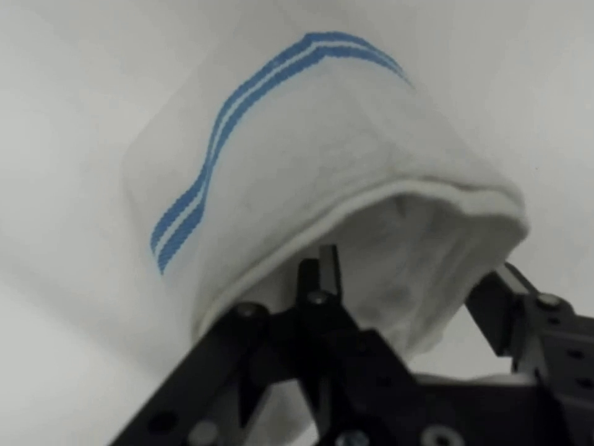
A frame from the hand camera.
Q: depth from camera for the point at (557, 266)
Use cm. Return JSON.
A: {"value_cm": 30.6}
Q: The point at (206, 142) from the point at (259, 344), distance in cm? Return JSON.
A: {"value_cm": 16.5}
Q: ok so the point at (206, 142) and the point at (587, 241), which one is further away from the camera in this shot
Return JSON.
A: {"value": "point at (587, 241)"}
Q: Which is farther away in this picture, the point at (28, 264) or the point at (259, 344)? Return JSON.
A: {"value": "point at (28, 264)"}
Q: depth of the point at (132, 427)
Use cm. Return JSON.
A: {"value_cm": 8.2}
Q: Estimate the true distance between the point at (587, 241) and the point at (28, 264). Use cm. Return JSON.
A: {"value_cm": 35.3}
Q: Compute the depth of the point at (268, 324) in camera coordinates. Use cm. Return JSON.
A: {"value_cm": 11.4}
